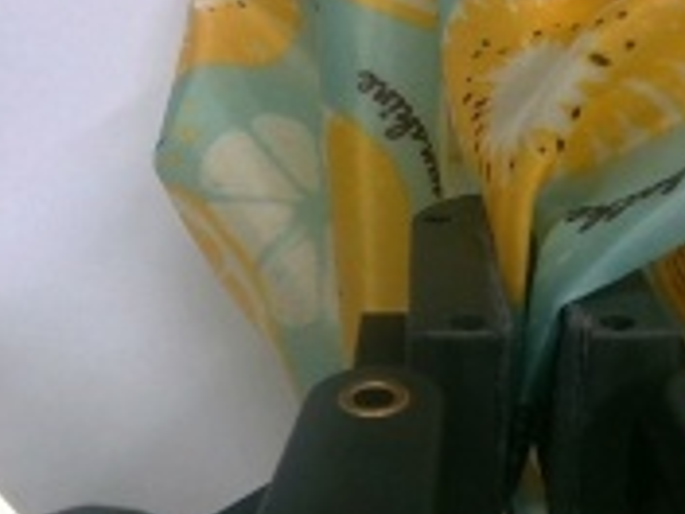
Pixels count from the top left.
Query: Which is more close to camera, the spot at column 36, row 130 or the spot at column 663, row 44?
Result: the spot at column 663, row 44
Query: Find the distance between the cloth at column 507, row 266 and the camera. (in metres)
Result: 0.093m
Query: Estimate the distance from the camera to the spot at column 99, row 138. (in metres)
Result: 0.201m
